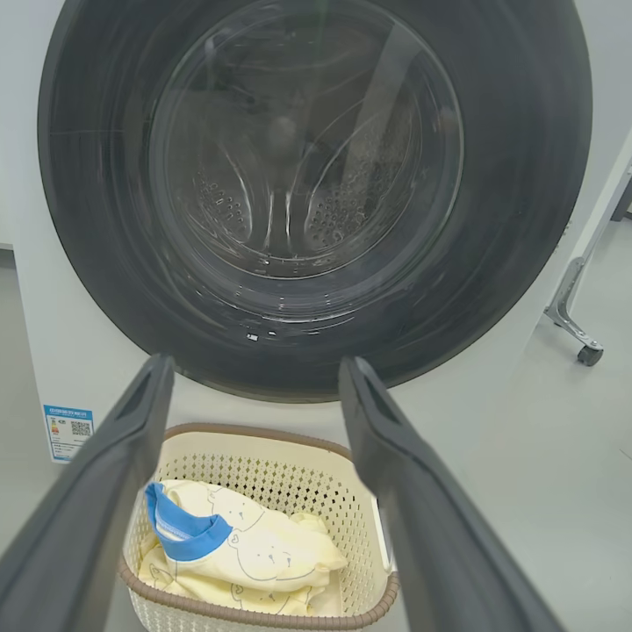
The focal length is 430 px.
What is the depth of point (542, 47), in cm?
31.1
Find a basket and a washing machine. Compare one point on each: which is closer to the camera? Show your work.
Basket: at (288, 470), depth ≈ 56.4 cm
Washing machine: at (296, 165), depth ≈ 44.9 cm
Depths: 44.9 < 56.4
Closer to the camera: washing machine
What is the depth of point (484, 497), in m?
0.671
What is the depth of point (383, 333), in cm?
44.8
